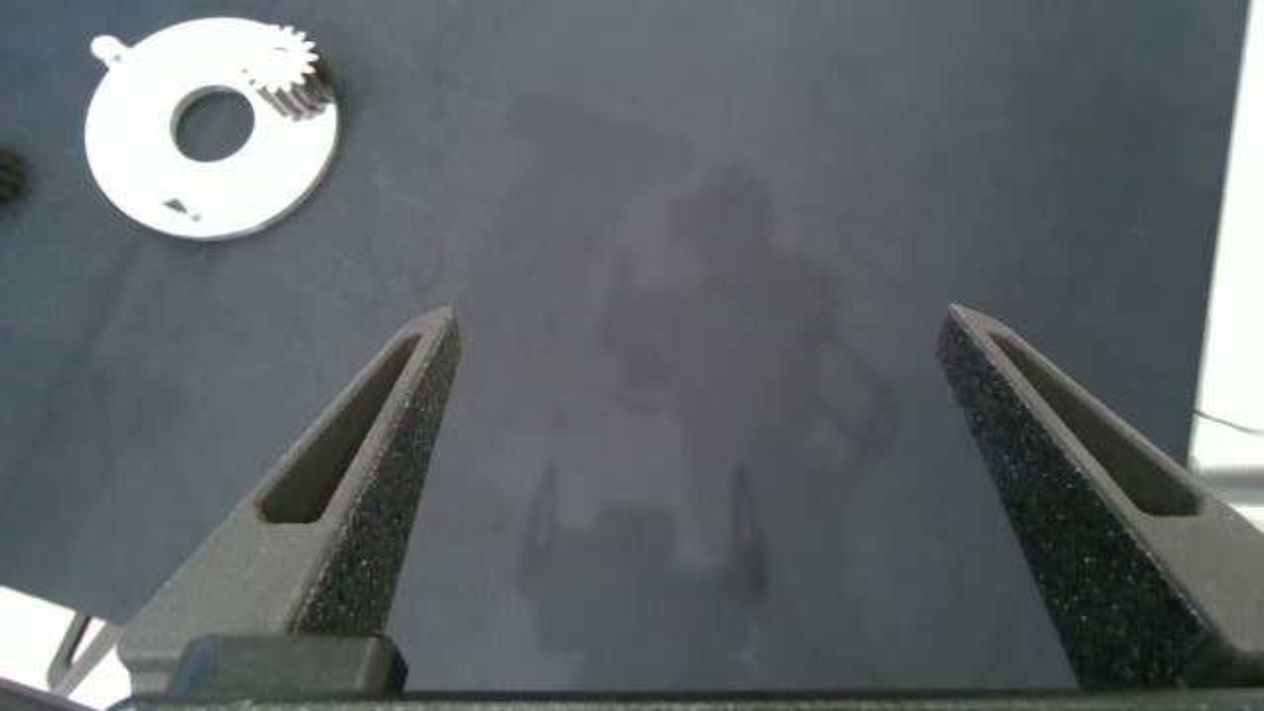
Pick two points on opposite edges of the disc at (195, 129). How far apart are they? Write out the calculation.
Actual span ≈ 14.4 cm
Edges: (85, 129), (338, 129)
Span in the image = 338 − 85 = 253 px
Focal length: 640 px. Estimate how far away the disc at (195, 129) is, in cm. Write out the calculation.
Distance from the camera = focal length × actual span ÷ span in the image = 640 × 14.4 ÷ 253 = 36.4 cm
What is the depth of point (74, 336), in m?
0.354
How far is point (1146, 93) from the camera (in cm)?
40.4
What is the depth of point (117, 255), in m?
0.364
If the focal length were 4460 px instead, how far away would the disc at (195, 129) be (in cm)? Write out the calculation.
Distance from the camera = focal length × actual span ÷ span in the image = 4460 × 14.4 ÷ 253 = 253.8 cm
